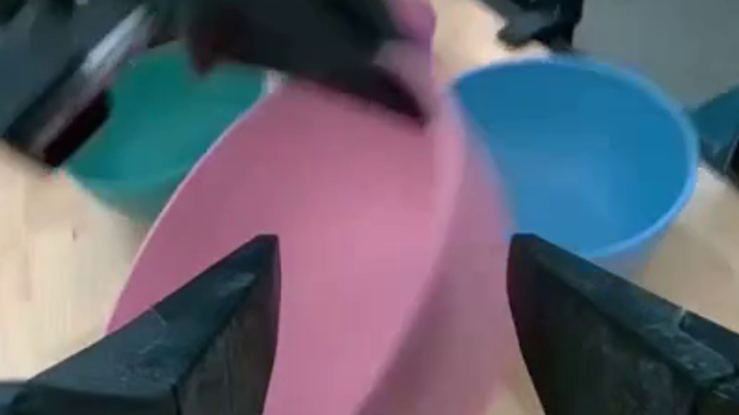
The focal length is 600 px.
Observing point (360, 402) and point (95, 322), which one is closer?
point (360, 402)

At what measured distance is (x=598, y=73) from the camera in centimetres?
33.8

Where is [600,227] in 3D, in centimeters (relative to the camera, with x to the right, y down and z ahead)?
(12.8, 1.1, 34.3)

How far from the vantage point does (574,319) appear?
8.5 cm

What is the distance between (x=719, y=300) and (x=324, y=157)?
0.730 ft

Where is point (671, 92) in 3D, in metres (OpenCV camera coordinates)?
(0.771, -0.297, 1.552)

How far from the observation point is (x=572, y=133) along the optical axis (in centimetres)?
36.4

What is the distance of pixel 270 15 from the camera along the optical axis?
0.544 ft

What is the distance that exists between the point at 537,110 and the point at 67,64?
0.279 m

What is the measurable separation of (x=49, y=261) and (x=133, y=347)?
408 millimetres

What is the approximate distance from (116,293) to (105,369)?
358 mm

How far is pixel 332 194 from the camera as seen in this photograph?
23.1 centimetres

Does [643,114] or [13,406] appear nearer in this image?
[13,406]

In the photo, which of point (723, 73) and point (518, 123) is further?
point (723, 73)

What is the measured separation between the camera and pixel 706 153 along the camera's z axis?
37.4cm

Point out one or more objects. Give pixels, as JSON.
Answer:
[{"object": "pink bowl", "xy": [324, 254]}]

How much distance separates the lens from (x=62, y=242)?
42.9 cm

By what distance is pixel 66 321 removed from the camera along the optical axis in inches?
15.03
